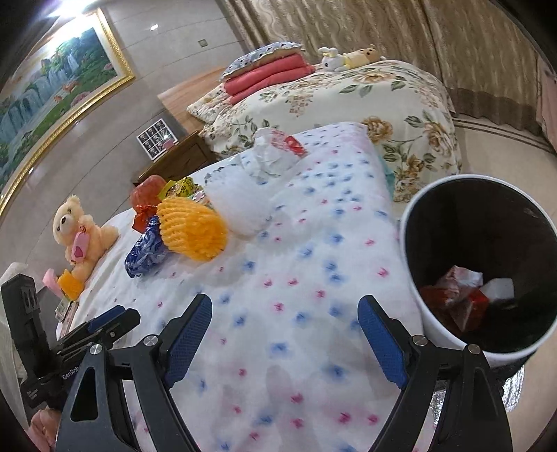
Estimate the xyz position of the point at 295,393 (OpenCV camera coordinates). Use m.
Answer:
(0.008, 0.091, 0.103)

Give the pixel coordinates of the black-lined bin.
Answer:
(480, 216)

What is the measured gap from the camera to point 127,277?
0.922 ft

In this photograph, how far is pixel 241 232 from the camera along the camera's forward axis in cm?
21.4

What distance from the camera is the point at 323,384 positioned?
0.10m

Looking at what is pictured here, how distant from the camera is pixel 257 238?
8.23 inches

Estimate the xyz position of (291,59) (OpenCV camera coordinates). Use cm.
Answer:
(5.3, -112.2, 99.0)

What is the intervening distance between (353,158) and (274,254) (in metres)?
0.15

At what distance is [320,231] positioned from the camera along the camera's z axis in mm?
184

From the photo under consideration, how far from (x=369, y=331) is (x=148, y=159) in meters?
1.82

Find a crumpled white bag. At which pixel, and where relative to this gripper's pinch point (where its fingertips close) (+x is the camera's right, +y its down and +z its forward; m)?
(275, 150), offset (-0.010, -0.148, 0.124)

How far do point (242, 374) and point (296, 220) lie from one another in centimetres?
14.0

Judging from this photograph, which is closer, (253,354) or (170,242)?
(253,354)

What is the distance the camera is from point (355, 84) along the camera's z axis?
65.5 cm

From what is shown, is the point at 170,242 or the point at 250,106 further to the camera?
the point at 250,106

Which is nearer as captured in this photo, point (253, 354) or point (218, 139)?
point (253, 354)

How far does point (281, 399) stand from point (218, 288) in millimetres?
114

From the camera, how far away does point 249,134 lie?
3.677 ft

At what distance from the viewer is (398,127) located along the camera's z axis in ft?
2.03
